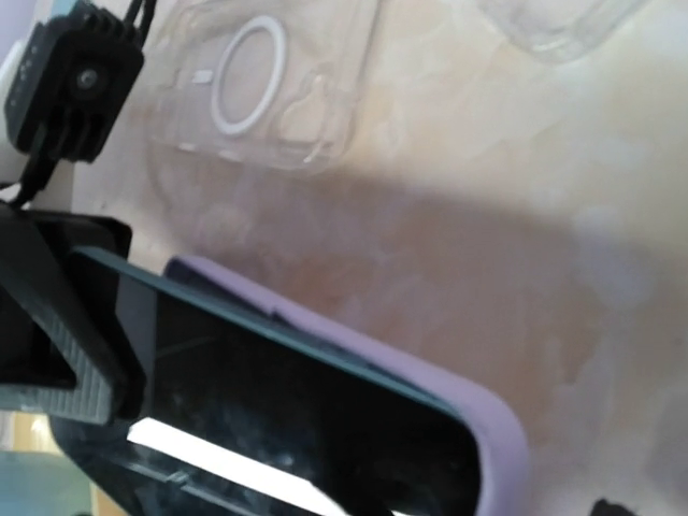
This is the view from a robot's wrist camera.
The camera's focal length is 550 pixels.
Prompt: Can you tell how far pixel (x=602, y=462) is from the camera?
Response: Roughly 11.3 cm

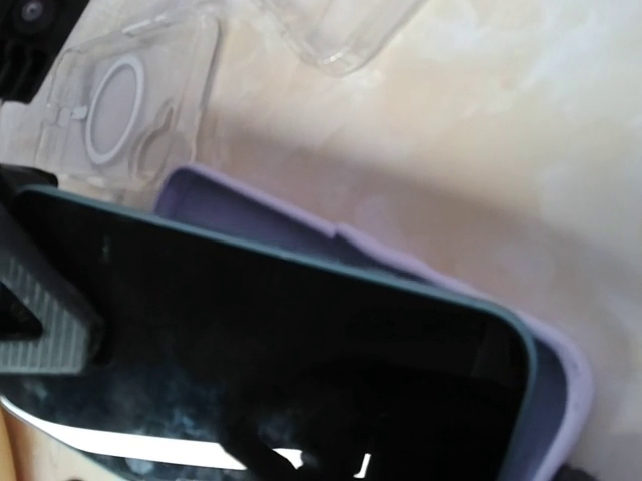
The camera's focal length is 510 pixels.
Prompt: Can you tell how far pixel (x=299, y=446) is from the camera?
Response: Roughly 10.4 cm

